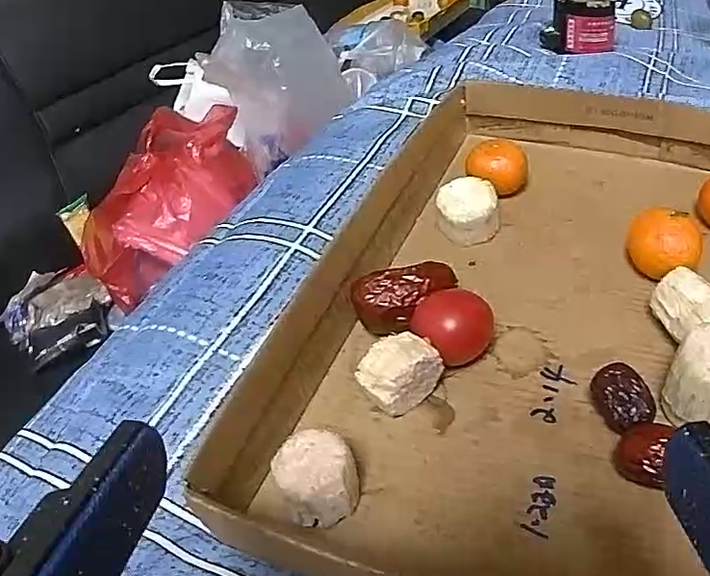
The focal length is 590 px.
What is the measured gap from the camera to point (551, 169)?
1.078 feet

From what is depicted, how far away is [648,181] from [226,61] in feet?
1.956

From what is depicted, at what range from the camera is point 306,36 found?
2.597ft

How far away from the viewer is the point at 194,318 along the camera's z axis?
0.253m

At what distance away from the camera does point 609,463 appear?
186 millimetres

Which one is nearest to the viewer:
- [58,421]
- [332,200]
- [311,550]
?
[311,550]

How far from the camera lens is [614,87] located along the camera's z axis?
402 millimetres

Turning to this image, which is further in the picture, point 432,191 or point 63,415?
point 432,191

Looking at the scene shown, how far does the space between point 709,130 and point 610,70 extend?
0.134 metres

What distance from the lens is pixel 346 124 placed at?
38.6 cm

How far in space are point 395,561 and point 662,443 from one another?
94 mm

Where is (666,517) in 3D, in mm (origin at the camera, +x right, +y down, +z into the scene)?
(101, 79, 167)

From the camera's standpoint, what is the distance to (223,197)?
0.706 meters

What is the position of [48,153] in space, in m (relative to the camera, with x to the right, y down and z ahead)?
(-0.513, -0.213, 0.870)

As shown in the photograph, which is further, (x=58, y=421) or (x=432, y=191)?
(x=432, y=191)

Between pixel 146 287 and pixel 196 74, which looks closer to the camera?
pixel 146 287

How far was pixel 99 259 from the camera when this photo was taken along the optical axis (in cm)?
65.9

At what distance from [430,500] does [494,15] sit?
0.528 metres

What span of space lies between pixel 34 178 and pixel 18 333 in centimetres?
26.1

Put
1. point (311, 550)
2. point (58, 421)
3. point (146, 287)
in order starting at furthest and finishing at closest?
point (146, 287)
point (58, 421)
point (311, 550)

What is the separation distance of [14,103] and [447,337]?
91.2cm

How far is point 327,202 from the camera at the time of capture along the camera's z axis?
0.317m

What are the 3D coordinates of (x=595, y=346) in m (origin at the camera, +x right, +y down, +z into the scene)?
(0.097, 0.025, 0.226)
